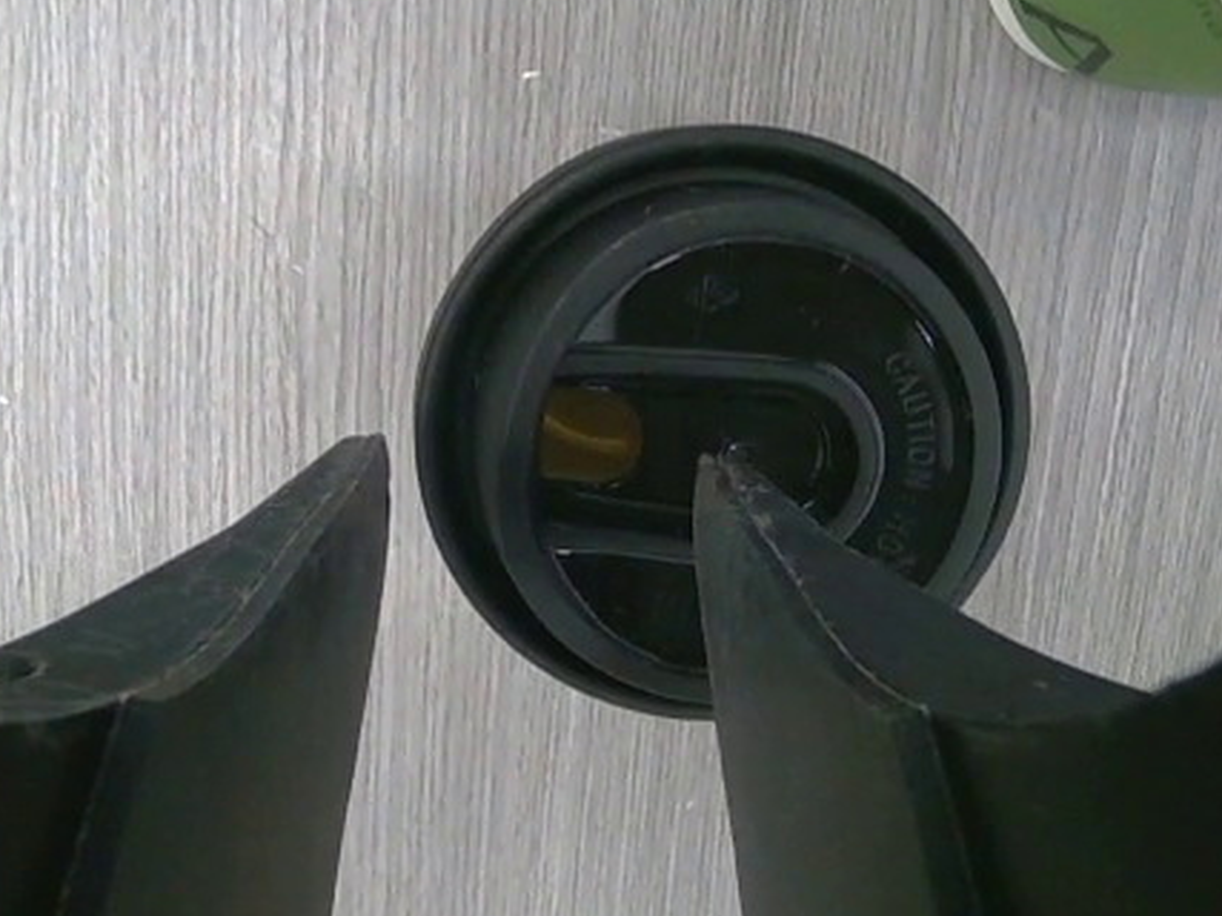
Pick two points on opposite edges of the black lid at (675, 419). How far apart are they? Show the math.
Actual size ≈ 8.9 cm
Opposite edges: (432, 528), (990, 280)
Size in the image = √((990 − 432)² + (528 − 280)²) = 611 px
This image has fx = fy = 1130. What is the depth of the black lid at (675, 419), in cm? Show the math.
Distance = focal length × actual size / size in the image = 1130 × 8.9 / 611 = 16.5 cm
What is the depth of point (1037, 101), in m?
0.27
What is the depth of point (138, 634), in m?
0.08
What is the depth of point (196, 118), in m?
0.25
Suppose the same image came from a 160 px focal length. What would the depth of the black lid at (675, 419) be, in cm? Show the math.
Distance = focal length × actual size / size in the image = 160 × 8.9 / 611 = 2.3 cm
